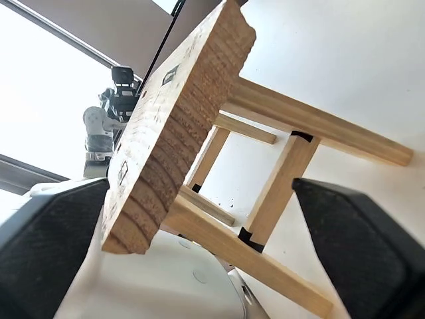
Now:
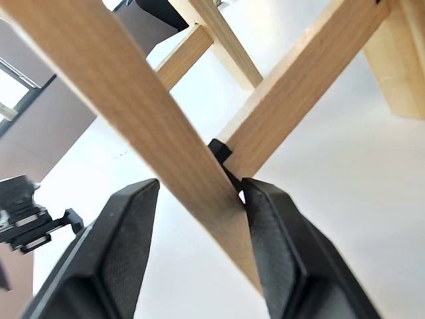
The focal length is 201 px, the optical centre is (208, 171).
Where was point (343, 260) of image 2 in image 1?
on the gripper
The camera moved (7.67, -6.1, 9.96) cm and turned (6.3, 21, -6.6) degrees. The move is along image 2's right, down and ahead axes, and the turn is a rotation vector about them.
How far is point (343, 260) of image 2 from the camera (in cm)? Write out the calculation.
In image 1: it moves with the camera, so can't triangulate
Depth by eye: about 5.7 cm
